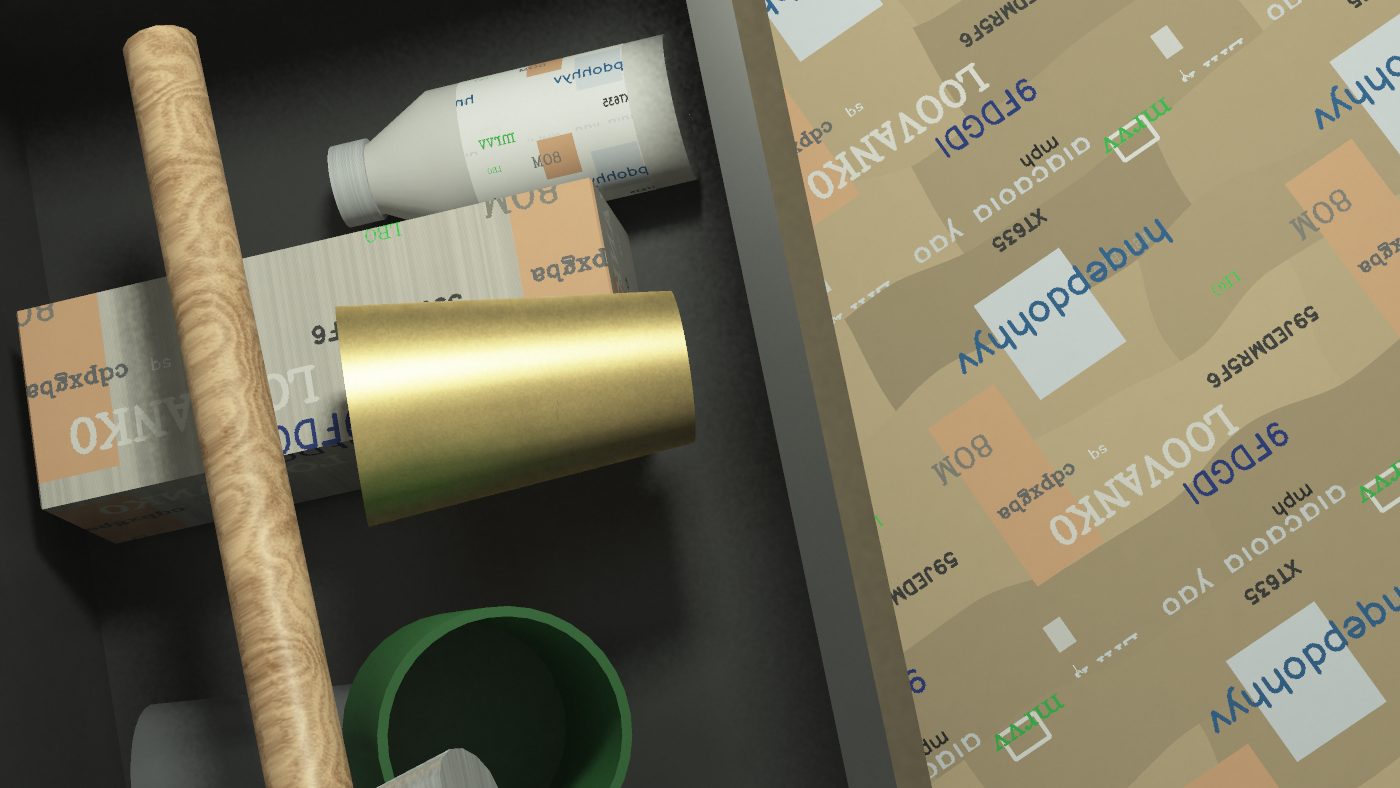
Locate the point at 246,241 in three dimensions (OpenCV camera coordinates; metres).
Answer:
(-0.169, -0.057, 1.010)

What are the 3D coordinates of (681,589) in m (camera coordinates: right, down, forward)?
(-0.007, 0.070, 0.965)

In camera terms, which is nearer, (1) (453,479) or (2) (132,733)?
(1) (453,479)

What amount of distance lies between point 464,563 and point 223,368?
173mm

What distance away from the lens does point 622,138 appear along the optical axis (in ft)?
3.09

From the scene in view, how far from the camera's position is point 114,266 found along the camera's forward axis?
3.333ft

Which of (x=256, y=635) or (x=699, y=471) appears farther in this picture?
(x=699, y=471)

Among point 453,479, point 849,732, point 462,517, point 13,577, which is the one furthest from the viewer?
point 462,517

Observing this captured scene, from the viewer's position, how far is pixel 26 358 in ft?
3.09

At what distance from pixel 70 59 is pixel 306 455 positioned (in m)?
0.21

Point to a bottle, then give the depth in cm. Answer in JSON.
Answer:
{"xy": [526, 136], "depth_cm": 94.5}

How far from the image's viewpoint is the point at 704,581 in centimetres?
96.4

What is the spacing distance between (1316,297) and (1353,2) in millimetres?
108

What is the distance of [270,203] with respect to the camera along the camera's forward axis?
1.01 metres

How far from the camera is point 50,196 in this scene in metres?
1.02

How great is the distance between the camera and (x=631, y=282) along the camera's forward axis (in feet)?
3.17

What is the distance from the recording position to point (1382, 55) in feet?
3.15

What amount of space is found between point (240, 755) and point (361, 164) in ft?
0.70
